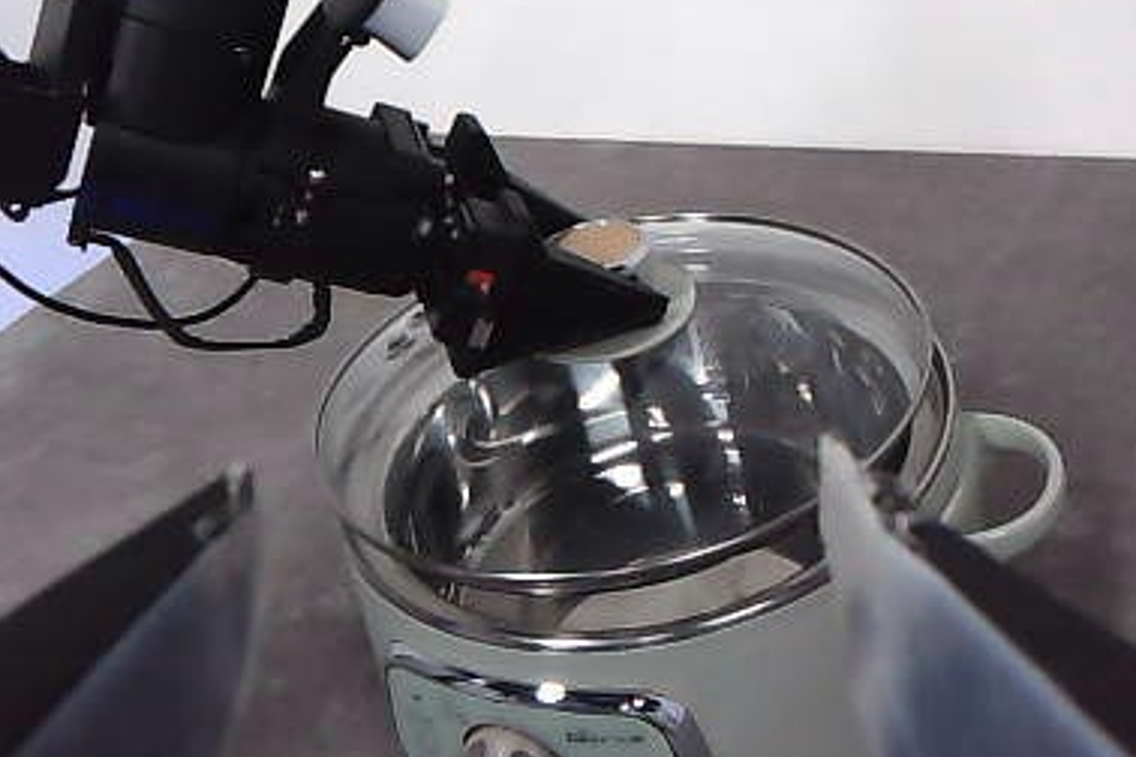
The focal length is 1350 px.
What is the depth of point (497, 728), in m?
0.440
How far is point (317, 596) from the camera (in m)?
0.676
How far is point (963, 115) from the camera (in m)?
0.909
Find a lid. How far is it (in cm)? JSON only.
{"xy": [620, 464], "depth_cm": 61.0}
